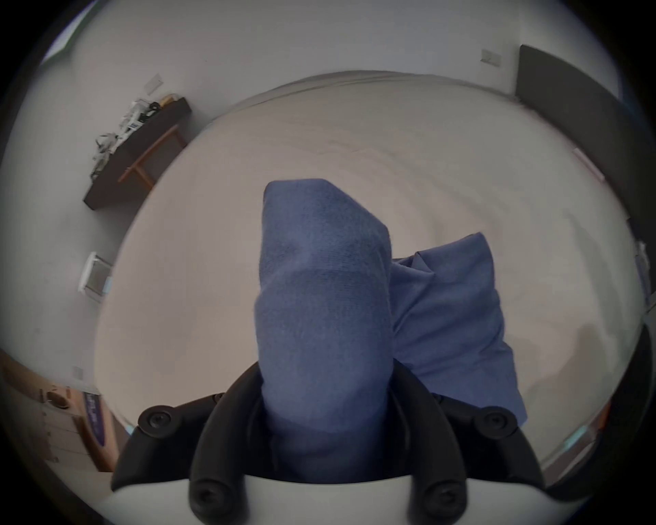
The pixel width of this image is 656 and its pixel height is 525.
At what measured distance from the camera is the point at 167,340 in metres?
0.190

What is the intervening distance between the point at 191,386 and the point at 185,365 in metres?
0.027

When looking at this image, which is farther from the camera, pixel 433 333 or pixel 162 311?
pixel 162 311

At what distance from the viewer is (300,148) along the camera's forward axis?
0.323 meters

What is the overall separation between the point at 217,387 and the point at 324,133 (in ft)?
1.490

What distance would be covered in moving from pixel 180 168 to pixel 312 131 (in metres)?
0.466

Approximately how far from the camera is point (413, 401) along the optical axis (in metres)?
0.056

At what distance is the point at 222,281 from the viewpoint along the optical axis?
214 mm

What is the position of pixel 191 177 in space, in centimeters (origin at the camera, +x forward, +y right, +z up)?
(39.1, -35.6, 22.2)

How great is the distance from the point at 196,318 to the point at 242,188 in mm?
221

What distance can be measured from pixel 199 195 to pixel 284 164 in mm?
192

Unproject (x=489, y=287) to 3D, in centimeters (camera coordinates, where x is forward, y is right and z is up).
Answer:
(14.2, 15.4, -2.3)

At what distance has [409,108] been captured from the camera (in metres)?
0.371

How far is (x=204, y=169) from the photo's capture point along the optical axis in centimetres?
39.3

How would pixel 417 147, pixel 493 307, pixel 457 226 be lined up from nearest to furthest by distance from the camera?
pixel 493 307 < pixel 457 226 < pixel 417 147

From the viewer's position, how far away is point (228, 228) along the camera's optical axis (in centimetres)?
25.5

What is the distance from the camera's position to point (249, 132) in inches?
17.69

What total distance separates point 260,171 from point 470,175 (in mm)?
350

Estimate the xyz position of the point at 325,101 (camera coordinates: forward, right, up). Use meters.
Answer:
(0.476, -0.009, 0.515)

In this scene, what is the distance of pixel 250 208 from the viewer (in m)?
0.264

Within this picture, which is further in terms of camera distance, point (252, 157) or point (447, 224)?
point (252, 157)

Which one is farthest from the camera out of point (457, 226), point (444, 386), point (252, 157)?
point (252, 157)

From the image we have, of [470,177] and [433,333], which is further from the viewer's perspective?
[470,177]
